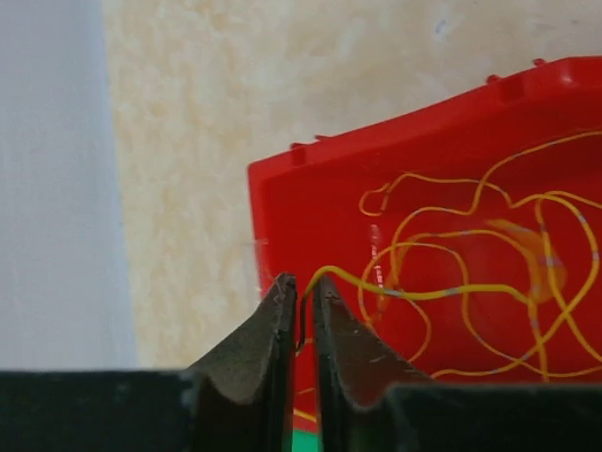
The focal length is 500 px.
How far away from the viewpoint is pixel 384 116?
0.877 ft

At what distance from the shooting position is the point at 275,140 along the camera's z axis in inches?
12.86

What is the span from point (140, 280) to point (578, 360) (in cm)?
36.8

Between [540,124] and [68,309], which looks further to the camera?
[68,309]

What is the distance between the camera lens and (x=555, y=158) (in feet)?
0.657

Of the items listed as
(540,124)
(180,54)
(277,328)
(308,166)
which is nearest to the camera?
(277,328)

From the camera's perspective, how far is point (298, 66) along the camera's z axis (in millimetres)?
308

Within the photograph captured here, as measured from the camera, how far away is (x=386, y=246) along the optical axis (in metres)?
0.268

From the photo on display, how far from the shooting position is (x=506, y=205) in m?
0.222

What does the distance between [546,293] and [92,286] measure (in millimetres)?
416

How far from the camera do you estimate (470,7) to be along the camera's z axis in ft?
0.755

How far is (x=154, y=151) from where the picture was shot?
432 millimetres

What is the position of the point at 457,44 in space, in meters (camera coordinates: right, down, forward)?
(0.075, -0.087, 0.236)

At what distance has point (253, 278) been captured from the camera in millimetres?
350

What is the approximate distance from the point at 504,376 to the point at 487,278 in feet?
0.147

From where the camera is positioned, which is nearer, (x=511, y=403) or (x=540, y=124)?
(x=511, y=403)

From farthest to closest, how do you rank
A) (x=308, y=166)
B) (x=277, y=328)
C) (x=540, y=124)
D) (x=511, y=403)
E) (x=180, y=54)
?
(x=180, y=54) > (x=308, y=166) > (x=540, y=124) > (x=277, y=328) > (x=511, y=403)

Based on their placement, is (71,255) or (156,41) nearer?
(156,41)

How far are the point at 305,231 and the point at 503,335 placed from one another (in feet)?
0.337

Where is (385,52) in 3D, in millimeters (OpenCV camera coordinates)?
(45, -93, 264)

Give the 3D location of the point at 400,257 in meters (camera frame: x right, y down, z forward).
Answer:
(0.053, 0.016, 0.262)

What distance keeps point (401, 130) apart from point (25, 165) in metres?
0.404

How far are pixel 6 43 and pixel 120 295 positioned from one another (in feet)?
0.843
